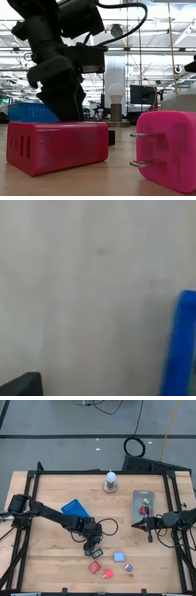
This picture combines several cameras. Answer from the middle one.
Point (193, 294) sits 107 mm from the camera.
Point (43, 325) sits 122 mm from the camera.
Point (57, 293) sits 124 mm from the camera.
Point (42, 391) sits 110 mm from the camera.
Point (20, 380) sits 99 mm from the camera.
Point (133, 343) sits 119 mm from the camera.
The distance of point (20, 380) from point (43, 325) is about 27 mm.
